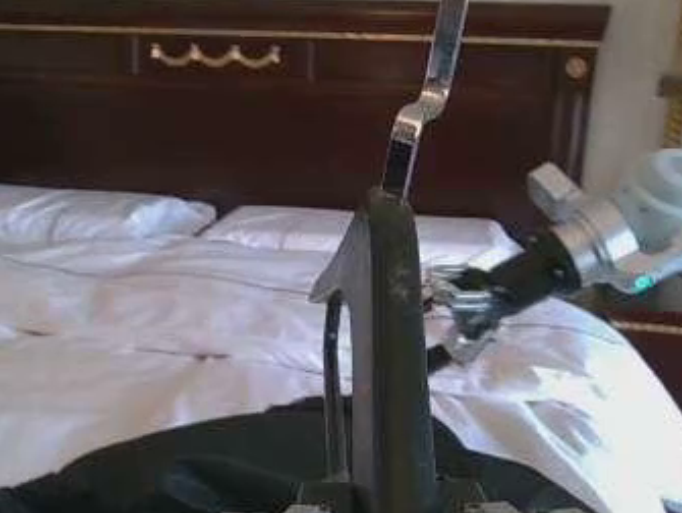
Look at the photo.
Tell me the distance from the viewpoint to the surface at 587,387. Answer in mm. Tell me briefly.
The surface at 587,387 sits 985mm from the camera.

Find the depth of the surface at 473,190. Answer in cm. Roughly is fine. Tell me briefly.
From the lens, the surface at 473,190 is about 208cm away.

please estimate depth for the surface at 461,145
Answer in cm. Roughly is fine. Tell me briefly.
In this image, the depth of the surface at 461,145 is roughly 206cm.

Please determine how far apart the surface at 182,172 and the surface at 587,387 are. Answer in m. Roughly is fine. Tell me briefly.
The estimated distance from the surface at 587,387 to the surface at 182,172 is 1.50m.

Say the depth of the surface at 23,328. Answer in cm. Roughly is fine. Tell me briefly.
The camera sees the surface at 23,328 at a depth of 119cm.

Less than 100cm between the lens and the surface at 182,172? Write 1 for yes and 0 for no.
0

